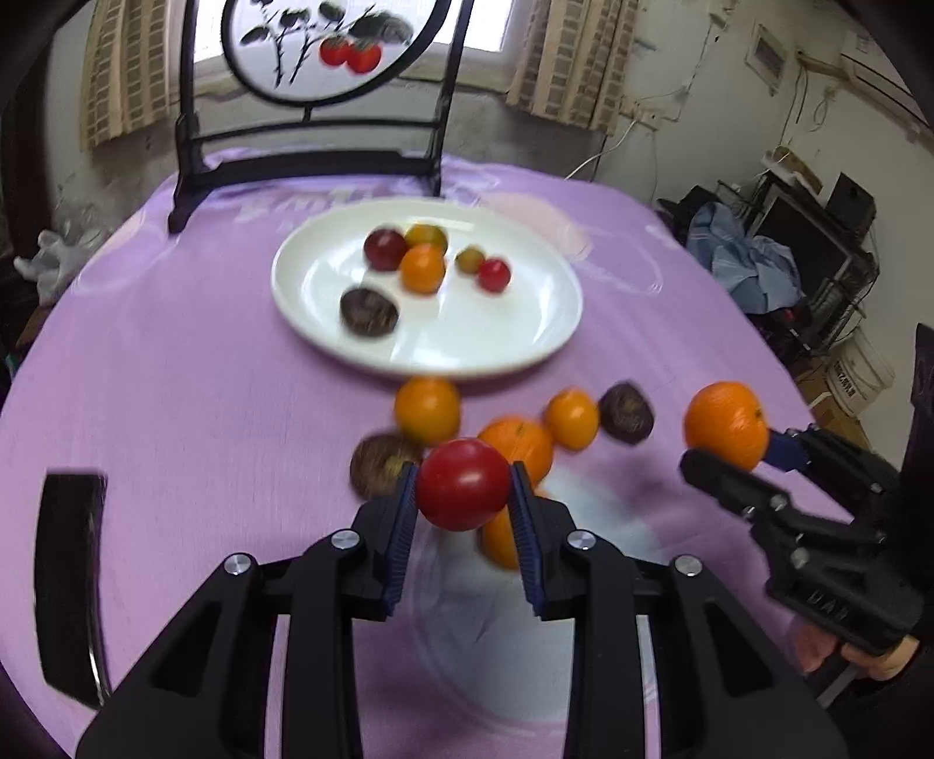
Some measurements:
What gripper opening do I need for the tomato at x=465, y=480 in m? Number only.
Answer:
0.030
Please report the distance between the lens and the white oval ceramic plate. Use m. Number only.
Answer:
0.270
Need depth of the dark wrinkled purple fruit at x=627, y=417 from the camera. Use m. Number only.
Answer:
0.231
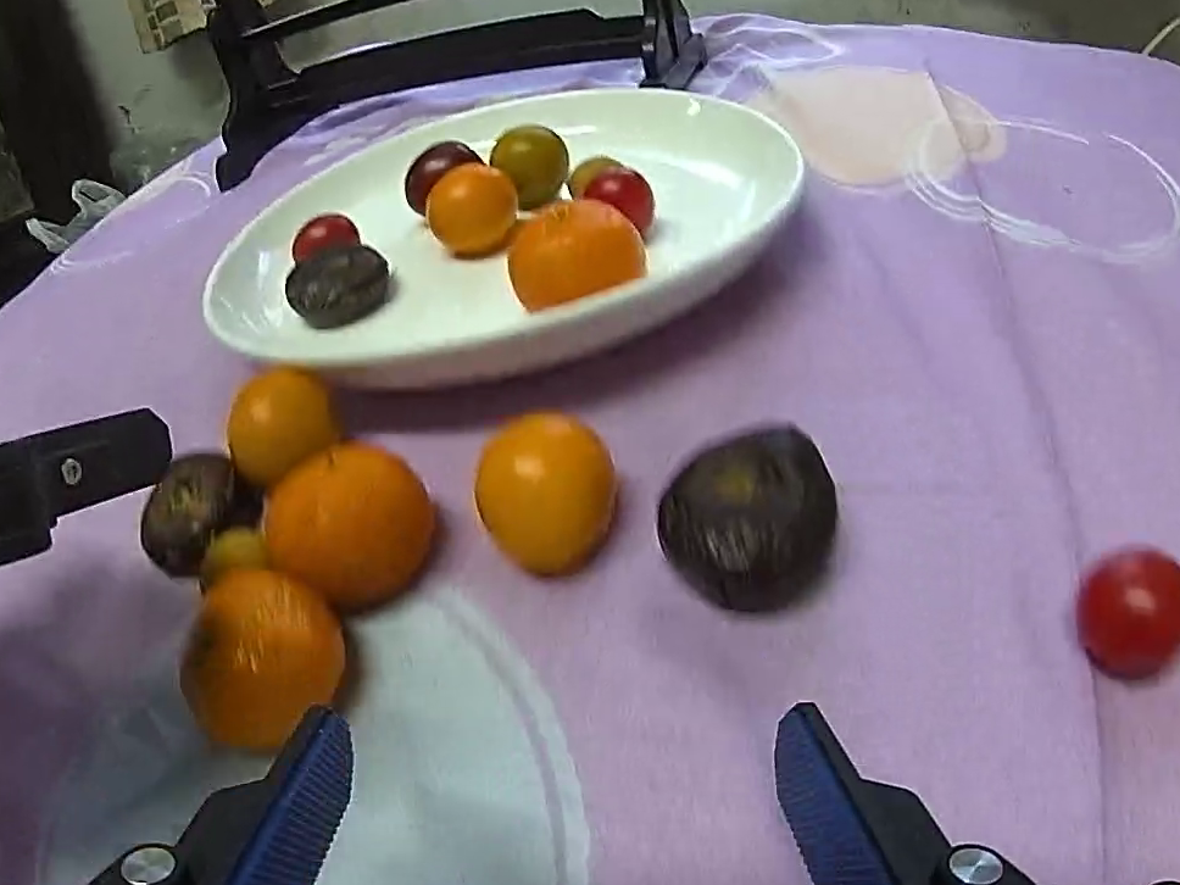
What gripper opening do I need for the dark fruit at x=747, y=515 in m? Number only.
Answer:
0.043
Please report the distance between the lens and the dark fruit at x=747, y=515. Use m. Number only.
Answer:
0.167
Need depth of the white plate at x=728, y=173 from the camera. Use m. Number only.
Answer:
0.303
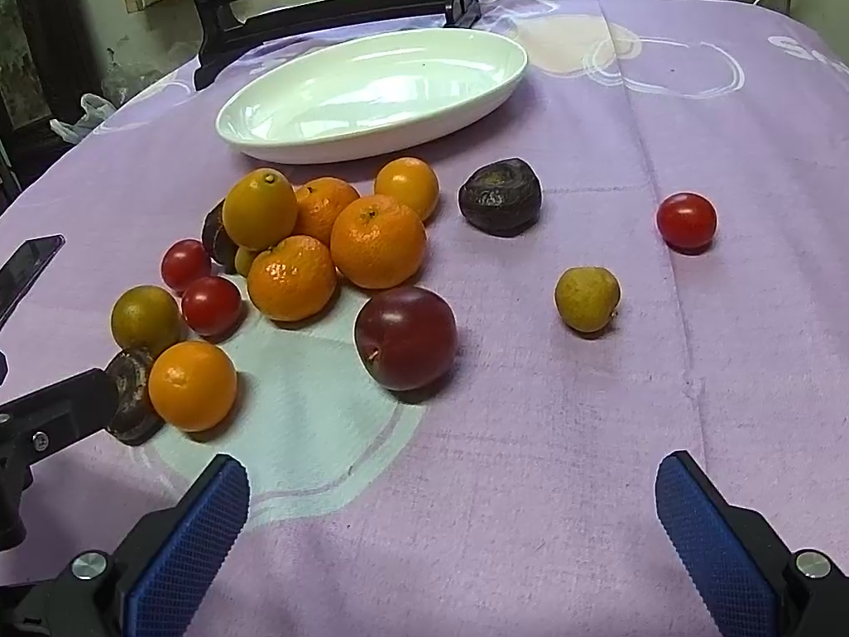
Please report the distance between the lens and the white plate. Use m. Number only.
Answer:
0.407
Need depth of the dark fruit at x=402, y=328 from the camera. Use m. Number only.
Answer:
0.183
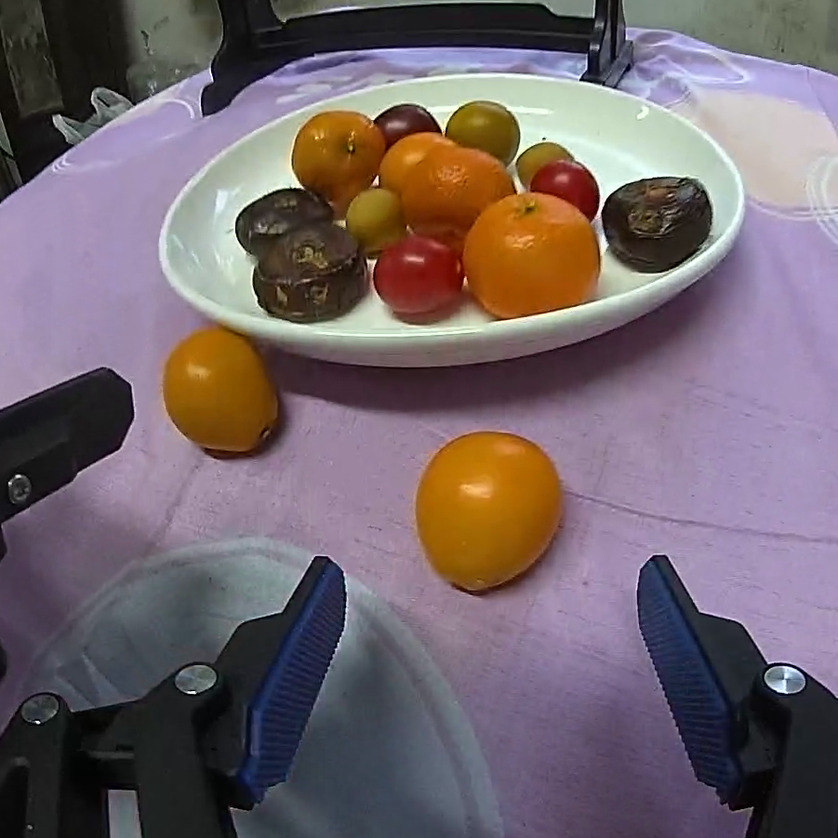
Please report the distance between the lens and the white oval plate at x=627, y=137. Use m. Number only.
Answer:
0.274
Need depth of the dark brown wrinkled fruit at x=275, y=213 from the camera. Use m. Number only.
Answer:
0.215
